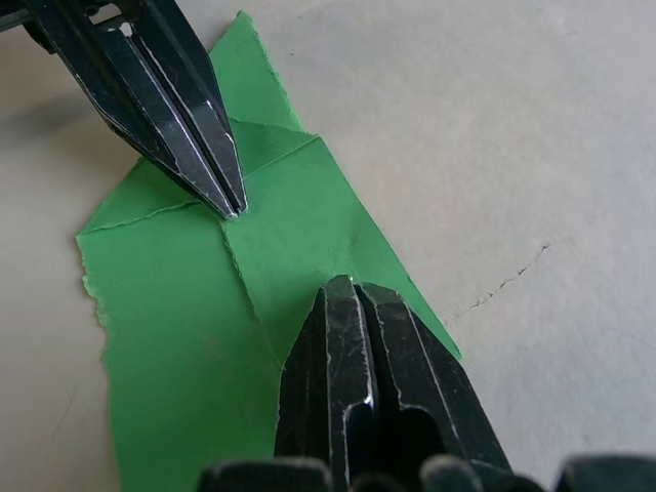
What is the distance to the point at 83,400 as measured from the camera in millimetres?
94

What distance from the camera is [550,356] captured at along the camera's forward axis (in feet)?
0.327

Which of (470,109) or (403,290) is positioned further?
(470,109)

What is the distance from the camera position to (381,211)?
0.382 ft

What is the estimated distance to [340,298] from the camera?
8.4 centimetres

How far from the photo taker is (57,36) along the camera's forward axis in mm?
99

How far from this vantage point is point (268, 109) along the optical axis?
0.131 m

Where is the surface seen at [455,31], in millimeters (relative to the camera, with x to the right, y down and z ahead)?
(47, -78, 145)

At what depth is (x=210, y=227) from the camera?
0.114m

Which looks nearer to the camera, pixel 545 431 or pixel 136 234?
pixel 545 431

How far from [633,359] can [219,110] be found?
125 mm

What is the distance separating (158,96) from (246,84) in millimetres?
39

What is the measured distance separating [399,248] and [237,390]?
0.056m

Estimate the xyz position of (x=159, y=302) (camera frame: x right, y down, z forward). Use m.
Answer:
(-0.044, 0.016, 0.104)

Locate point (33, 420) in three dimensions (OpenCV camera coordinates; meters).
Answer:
(-0.069, 0.041, 0.092)

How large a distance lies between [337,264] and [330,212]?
1.6cm

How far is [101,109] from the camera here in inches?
3.97

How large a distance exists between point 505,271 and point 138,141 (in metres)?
0.104

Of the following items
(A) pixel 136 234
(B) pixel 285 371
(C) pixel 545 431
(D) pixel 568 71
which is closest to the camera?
(B) pixel 285 371

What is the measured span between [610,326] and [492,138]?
64 millimetres

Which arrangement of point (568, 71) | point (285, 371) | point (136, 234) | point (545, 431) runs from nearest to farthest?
point (285, 371) → point (545, 431) → point (136, 234) → point (568, 71)

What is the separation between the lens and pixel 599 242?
113 millimetres
